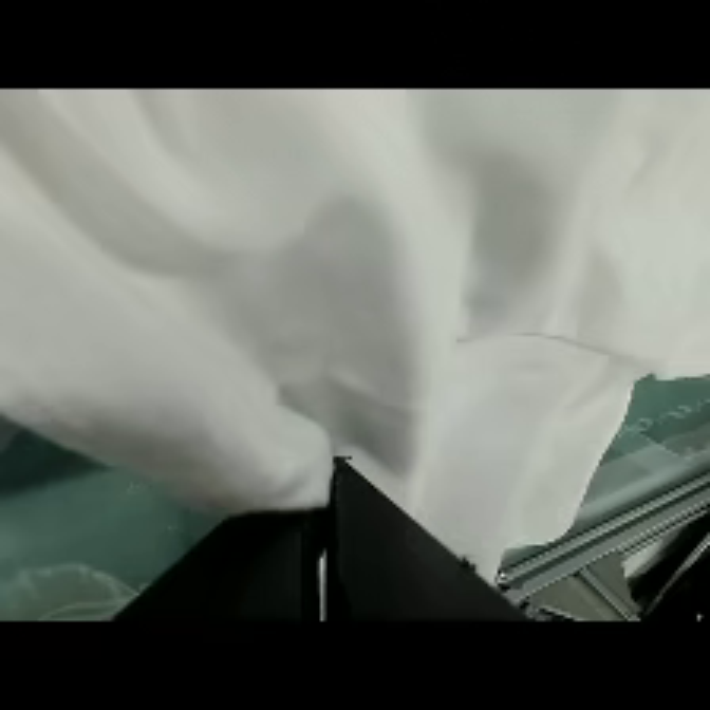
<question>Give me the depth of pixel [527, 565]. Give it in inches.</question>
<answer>13.7</answer>
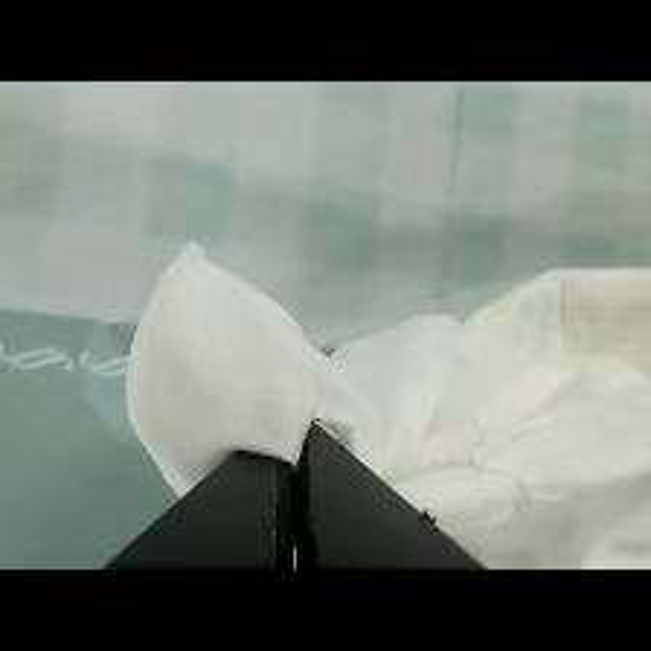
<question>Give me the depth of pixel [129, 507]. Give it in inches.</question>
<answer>12.2</answer>
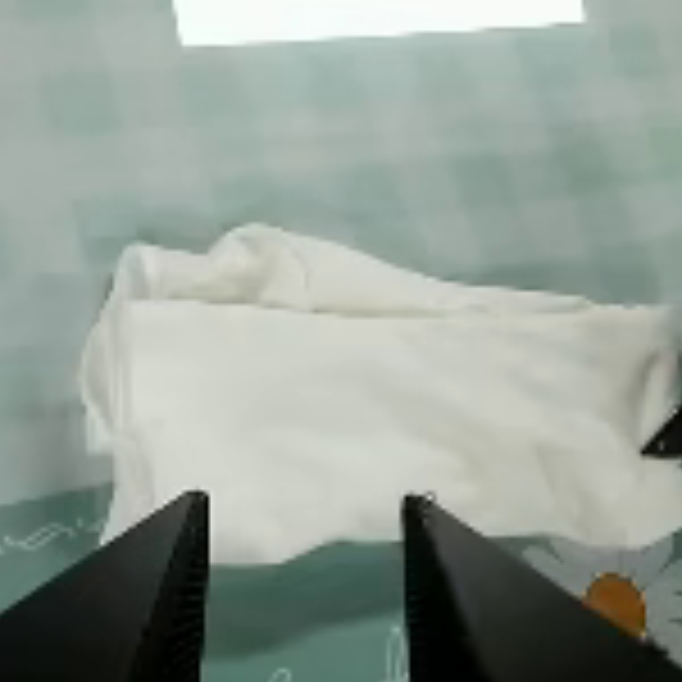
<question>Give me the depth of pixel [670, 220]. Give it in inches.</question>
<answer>28.2</answer>
